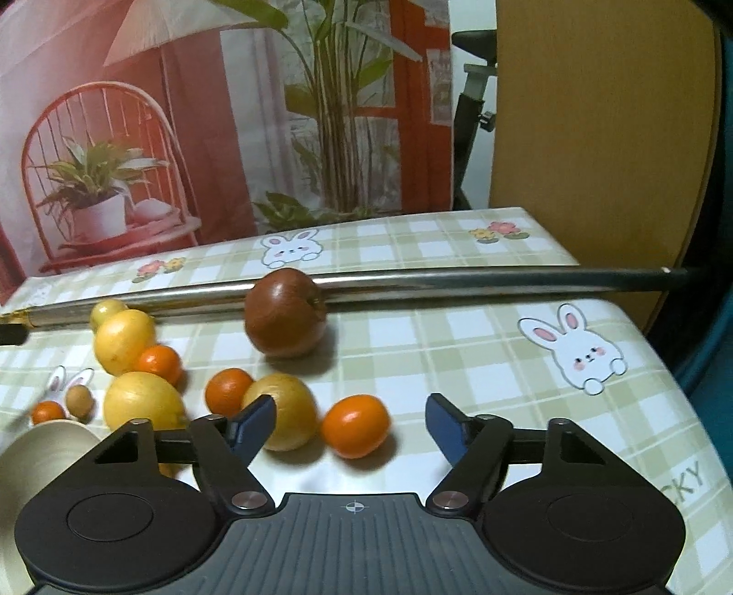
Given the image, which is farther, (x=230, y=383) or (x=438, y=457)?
(x=230, y=383)

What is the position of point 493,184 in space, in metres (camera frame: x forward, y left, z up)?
(0.467, -0.218, 0.209)

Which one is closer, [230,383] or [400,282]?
[230,383]

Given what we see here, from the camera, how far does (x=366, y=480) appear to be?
0.18 meters

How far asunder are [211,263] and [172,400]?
23.8 centimetres

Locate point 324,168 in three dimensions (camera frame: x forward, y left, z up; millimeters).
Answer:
(569, 49, 271)

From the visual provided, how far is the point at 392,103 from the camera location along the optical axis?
1.639 feet

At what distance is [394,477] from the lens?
0.18 m

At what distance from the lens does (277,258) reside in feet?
1.23

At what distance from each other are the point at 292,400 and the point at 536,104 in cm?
44.8

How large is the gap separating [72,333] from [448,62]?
0.70 m

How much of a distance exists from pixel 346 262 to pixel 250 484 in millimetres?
306

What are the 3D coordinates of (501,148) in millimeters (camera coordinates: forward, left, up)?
(417, -217, 248)

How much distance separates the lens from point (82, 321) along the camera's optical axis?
0.31m

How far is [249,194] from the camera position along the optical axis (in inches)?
23.03

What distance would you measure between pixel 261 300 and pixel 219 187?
44.9 cm

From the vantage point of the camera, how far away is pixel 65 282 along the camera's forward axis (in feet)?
1.35

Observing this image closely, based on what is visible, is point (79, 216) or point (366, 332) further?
point (79, 216)

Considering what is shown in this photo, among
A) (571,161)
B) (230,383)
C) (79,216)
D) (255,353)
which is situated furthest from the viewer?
(79,216)

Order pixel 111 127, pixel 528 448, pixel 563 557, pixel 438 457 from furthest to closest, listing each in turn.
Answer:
1. pixel 111 127
2. pixel 438 457
3. pixel 528 448
4. pixel 563 557

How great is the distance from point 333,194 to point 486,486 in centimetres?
60.6

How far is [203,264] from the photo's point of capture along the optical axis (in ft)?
1.27

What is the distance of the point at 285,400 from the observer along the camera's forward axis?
0.18 m
